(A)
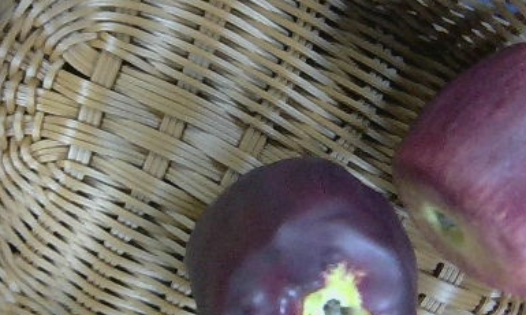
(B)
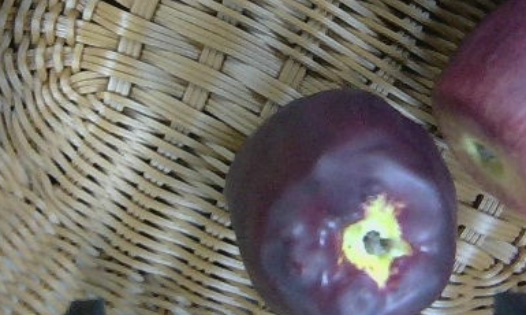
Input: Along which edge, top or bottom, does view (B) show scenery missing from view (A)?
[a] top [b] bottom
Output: [b]
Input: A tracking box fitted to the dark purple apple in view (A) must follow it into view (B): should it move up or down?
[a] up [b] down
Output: [a]
